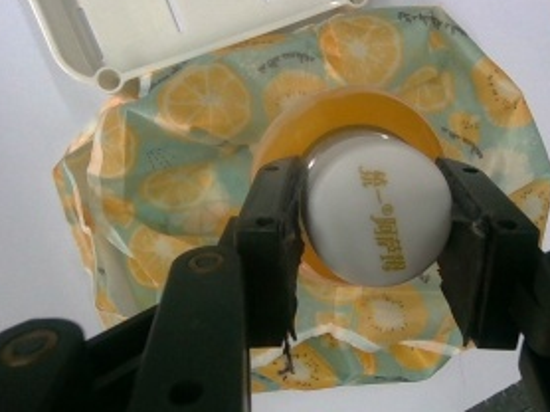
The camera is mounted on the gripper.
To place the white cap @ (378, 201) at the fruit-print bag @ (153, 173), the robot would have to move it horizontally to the left in the image.
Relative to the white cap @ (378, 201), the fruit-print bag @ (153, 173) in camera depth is farther.
